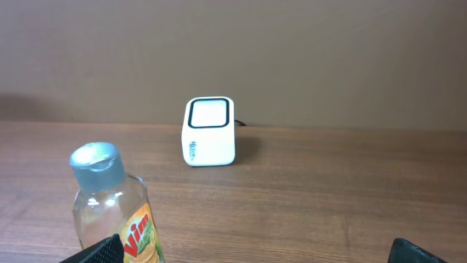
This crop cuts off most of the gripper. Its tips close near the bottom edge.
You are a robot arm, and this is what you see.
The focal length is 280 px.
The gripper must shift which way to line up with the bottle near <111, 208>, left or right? left
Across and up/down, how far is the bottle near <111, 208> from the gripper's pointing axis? 0.104 m left and 0.048 m down
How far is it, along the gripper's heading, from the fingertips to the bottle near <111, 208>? 0.090 m
